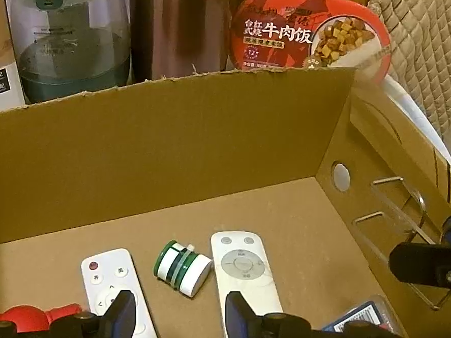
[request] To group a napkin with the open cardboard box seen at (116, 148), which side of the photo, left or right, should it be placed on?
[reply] left
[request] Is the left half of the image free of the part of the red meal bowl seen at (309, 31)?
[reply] yes
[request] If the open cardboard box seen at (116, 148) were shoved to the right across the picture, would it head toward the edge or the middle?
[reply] the middle
